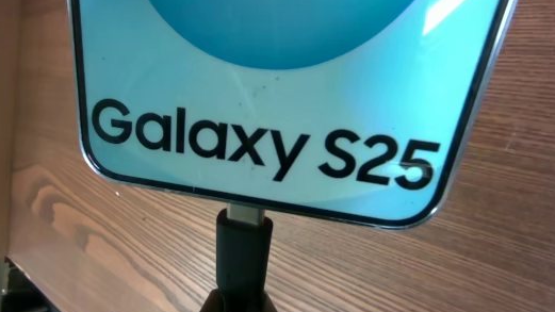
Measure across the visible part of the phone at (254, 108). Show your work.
Real size ≈ 6.9 cm
Opposite edges: (79, 108), (477, 108)
Size in pixels = 477 − 79 = 398 px
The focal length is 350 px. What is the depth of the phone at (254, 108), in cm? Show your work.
Depth = focal length × real size / size in pixels = 350 × 6.9 / 398 = 6.1 cm
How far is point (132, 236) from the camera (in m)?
0.469
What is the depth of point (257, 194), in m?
0.066
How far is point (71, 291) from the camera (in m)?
0.585
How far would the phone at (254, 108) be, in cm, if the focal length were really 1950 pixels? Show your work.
Depth = focal length × real size / size in pixels = 1950 × 6.9 / 398 = 33.8 cm
